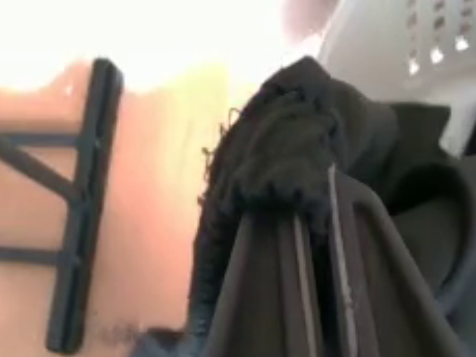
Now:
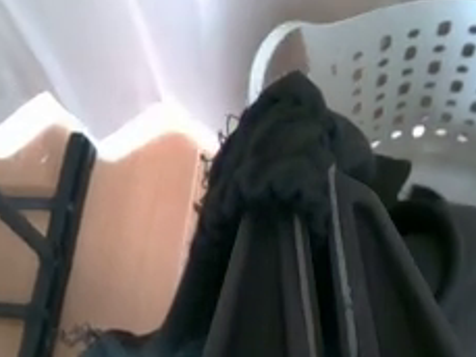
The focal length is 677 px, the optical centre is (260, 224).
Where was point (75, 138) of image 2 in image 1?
[100, 64]
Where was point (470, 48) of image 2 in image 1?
out of view
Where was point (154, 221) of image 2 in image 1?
[190, 155]
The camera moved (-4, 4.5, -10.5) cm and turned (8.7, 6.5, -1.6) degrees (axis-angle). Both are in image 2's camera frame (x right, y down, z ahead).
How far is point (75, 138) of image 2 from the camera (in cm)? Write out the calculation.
In image 1: (100, 64)
Lens distortion: small
With the camera's turn undone = (100, 64) rotated by (-8.7, -6.5, 1.6) degrees = (25, 161)
Disparity in x = 25 − 75 = -50 px
Pixels from centre = 25 − 260 = -235 px
Depth = (focal length × move right − pixels from centre × move ahead) / disparity = (677 × (-4) − (-235) × (-10.5)) / (-50) = (-2708 − 2467.5) / (-50) = -5175.5 / (-50) = 103.5 cm
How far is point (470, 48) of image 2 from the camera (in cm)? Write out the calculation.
In image 1: out of view, so can't triangulate
Depth ≈ 78.8 cm
